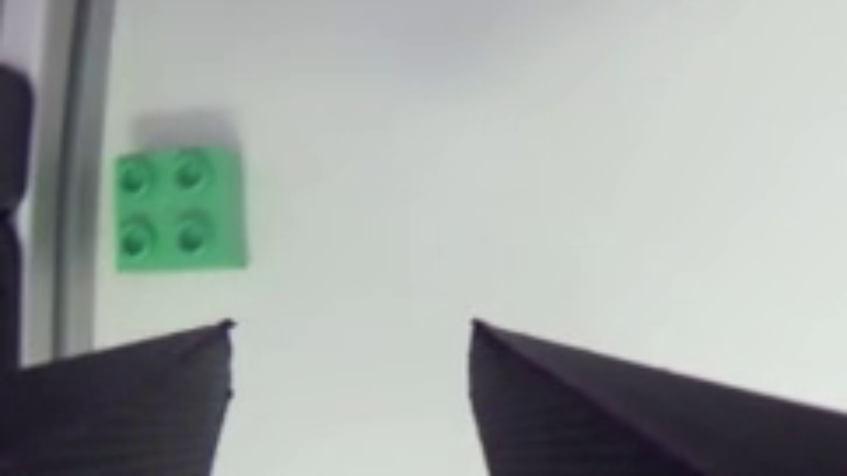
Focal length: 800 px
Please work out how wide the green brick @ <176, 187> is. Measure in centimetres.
3 centimetres.
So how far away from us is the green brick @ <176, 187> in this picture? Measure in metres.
0.20 metres.
